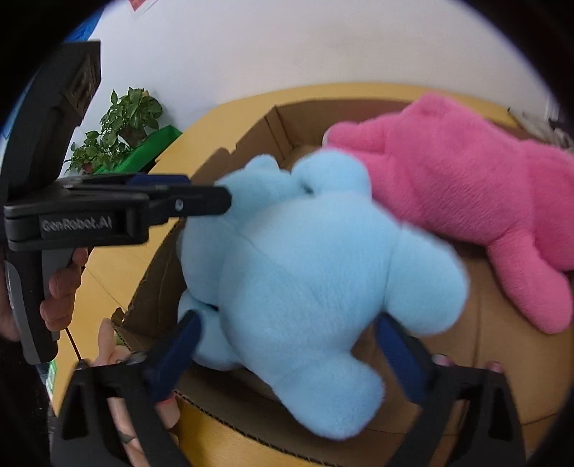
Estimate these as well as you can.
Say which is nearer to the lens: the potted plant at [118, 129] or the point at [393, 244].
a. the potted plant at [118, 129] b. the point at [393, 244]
b

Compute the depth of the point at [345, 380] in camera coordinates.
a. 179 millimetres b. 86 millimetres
b

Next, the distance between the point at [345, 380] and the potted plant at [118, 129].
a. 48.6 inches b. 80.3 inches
a

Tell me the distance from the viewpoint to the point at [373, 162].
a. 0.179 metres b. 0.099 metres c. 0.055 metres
a

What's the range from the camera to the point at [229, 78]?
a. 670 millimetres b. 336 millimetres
a

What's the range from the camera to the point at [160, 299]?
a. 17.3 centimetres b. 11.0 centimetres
a

